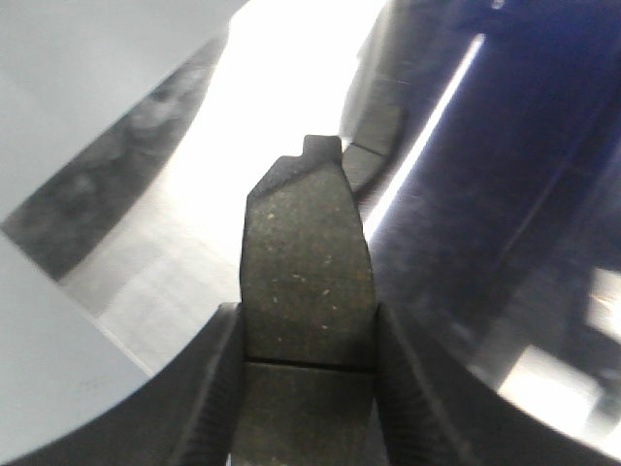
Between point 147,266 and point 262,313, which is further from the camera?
point 147,266

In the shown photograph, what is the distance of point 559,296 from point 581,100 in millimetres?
166

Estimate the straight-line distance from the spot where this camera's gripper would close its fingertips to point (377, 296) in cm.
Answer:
19.3

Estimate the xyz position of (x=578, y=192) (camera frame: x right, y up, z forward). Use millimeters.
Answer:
(186, 16, 335)

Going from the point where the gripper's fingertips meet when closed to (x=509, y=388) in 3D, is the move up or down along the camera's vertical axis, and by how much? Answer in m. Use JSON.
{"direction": "down", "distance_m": 0.068}

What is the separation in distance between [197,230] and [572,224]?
0.833 feet

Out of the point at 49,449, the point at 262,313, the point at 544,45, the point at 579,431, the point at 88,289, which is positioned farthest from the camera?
the point at 544,45

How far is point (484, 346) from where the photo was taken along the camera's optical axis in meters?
0.287

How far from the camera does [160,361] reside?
29.0cm

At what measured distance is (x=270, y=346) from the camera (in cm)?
11.4

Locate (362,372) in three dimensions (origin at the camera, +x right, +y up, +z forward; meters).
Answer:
(0.012, -0.037, 0.114)

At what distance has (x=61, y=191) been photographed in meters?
0.357

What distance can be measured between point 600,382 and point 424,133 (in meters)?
0.200

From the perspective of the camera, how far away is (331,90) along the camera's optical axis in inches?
15.33

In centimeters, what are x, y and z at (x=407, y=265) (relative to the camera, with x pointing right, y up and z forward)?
(6.3, -3.3, 31.6)

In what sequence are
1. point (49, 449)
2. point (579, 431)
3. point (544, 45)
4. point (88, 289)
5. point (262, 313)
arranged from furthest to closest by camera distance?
point (544, 45)
point (88, 289)
point (579, 431)
point (262, 313)
point (49, 449)

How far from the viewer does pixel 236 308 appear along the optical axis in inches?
4.33

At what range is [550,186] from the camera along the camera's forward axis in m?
0.339

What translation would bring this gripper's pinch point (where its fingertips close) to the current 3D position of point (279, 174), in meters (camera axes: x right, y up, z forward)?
(-0.008, 0.041, 0.002)

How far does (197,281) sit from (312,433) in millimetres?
212

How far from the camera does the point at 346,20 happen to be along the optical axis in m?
0.429

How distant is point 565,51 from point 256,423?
403mm

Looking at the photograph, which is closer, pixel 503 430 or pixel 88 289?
pixel 503 430

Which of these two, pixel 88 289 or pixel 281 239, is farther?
pixel 88 289

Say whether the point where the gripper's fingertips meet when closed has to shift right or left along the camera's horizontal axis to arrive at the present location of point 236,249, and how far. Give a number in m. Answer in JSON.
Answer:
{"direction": "left", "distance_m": 0.051}

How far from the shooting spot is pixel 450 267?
314 millimetres

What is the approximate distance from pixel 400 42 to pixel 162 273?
27.5cm
